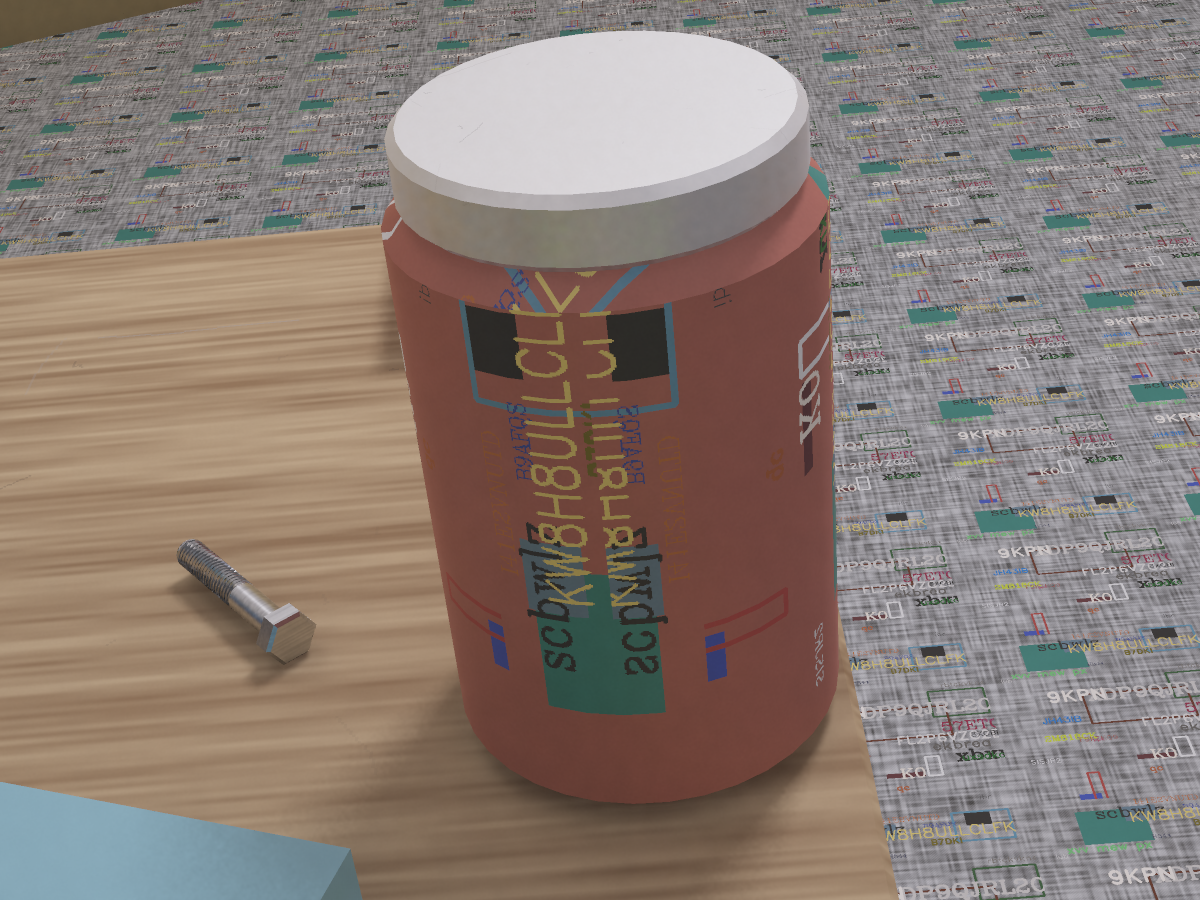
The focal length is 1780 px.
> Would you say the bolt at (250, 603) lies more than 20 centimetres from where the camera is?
yes
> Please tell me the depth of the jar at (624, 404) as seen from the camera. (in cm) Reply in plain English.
Its depth is about 31.8 centimetres.
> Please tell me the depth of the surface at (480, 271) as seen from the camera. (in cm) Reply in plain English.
Maybe 31.5 centimetres.
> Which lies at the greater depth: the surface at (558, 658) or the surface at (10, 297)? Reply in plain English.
The surface at (10, 297) is deeper.
